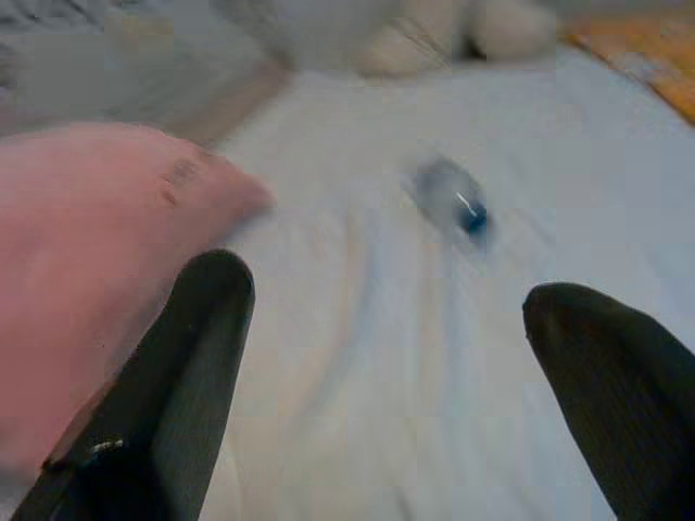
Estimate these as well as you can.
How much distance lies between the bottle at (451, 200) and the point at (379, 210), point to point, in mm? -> About 107 millimetres.
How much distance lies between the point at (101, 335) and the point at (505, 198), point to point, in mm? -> About 436 millimetres.
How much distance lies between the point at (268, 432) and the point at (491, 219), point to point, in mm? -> About 323 millimetres.
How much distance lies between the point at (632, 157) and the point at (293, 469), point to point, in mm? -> About 556 millimetres.
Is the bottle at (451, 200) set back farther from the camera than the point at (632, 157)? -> Nope.
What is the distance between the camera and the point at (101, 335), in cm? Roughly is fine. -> About 31 centimetres.
